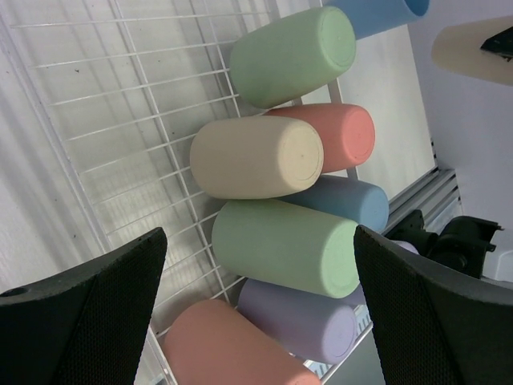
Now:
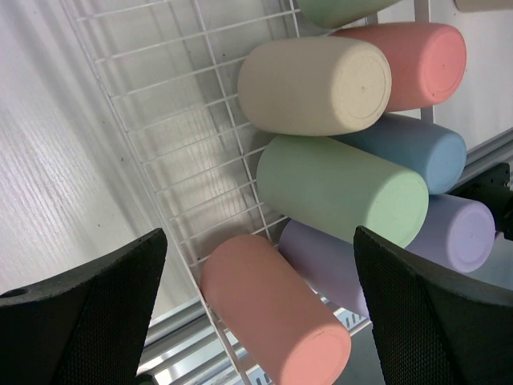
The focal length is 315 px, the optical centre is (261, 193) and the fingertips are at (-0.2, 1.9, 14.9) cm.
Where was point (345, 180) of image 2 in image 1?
[296, 234]
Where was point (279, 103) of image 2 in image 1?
[231, 172]
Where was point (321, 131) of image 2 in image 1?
[271, 194]
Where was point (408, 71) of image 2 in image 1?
[334, 141]
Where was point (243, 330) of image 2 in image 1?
out of view
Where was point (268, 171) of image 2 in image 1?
[222, 234]
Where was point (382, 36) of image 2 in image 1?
[309, 114]
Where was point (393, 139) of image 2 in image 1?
[329, 195]
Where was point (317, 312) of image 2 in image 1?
[288, 364]
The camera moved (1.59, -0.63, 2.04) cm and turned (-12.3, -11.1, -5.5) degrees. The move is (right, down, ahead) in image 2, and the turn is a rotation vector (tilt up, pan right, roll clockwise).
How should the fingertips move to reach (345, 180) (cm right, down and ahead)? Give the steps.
Same point in image 1: (296, 234)
Lens distortion: small
Corrected for the turn = (296, 234) rotated by (12.3, 11.1, 5.5) degrees = (359, 173)
Parallax in x = 359 − 345 = 14 px
Pixels from centre = 359 − 261 = 98 px
Depth = (focal length × move right − pixels from centre × move ahead) ÷ parallax = (315 × 1.59 − 98 × 2.04) ÷ 14 = (500.85 − 199.92) ÷ 14 = 300.93 ÷ 14 = 21.5 cm
Right of the camera = (x − centre x) × depth ÷ focal length = (345 − 261) × 21.5 ÷ 315 = 5.7 cm
Down from the camera = (y − centre y) × depth ÷ focal length = (180 − 193) × 21.5 ÷ 315 = -0.9 cm
From the fingertips = (right, down, depth) − fingertips = (5.7, -0.9, 21.5) − (-0.2, 1.9, 14.9) = (5.9, -2.8, 6.6) cm
Between the fingers? no
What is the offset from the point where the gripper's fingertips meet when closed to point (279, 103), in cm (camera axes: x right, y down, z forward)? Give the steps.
Same point in image 1: (231, 172)
Lens distortion: small
Corrected for the turn = (231, 172) rotated by (12.3, 11.1, 5.5) degrees = (298, 102)
Parallax in x = 298 − 279 = 19 px
Pixels from centre = 298 − 261 = 37 px
Depth = (focal length × move right − pixels from centre × move ahead) ÷ parallax = (315 × 1.59 − 37 × 2.04) ÷ 19 = (500.85 − 75.48) ÷ 19 = 425.37 ÷ 19 = 22.4 cm
Right of the camera = (x − centre x) × depth ÷ focal length = (279 − 261) × 22.4 ÷ 315 = 1.3 cm
Down from the camera = (y − centre y) × depth ÷ focal length = (103 − 193) × 22.4 ÷ 315 = -6.4 cm
From the fingertips = (right, down, depth) − fingertips = (1.3, -6.4, 22.4) − (-0.2, 1.9, 14.9) = (1.5, -8.3, 7.5) cm
Between the fingers? no
